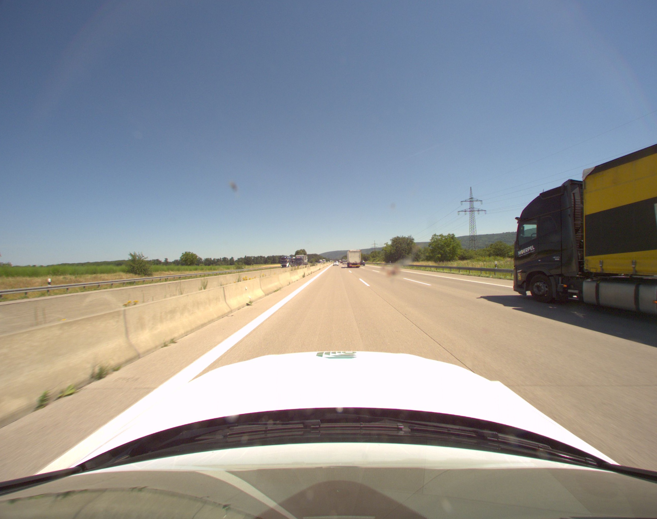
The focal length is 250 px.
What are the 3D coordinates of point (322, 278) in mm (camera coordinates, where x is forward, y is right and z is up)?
(22335, -1000, -1808)

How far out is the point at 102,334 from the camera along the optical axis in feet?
11.8

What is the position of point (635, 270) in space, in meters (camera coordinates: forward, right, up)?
(5.75, 7.08, -0.29)

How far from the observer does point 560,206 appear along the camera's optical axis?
773 cm

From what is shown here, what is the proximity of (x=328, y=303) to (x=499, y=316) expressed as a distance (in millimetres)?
5142

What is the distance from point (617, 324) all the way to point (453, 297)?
4613 mm

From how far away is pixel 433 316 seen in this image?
6.49 meters

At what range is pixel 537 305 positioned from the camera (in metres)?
7.84

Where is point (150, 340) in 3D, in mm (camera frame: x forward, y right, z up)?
(4338, -3216, -1436)

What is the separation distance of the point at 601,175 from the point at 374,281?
41.5ft

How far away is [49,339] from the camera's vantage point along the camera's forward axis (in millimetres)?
2944

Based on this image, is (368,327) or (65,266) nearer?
(368,327)

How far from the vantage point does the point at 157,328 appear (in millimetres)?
4666

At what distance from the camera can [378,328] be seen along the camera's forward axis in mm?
5527

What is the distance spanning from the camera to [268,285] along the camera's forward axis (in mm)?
12196

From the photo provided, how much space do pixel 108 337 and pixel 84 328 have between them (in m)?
0.36

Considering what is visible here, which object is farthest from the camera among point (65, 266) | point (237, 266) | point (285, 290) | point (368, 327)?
point (237, 266)

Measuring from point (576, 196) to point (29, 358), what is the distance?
463 inches

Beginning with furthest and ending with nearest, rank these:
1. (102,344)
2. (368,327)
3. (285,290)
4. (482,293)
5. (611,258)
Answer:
(285,290), (482,293), (611,258), (368,327), (102,344)

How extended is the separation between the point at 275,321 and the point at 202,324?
1702 millimetres

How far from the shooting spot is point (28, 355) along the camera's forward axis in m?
2.73

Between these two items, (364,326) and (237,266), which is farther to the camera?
(237,266)

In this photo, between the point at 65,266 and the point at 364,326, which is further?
the point at 65,266
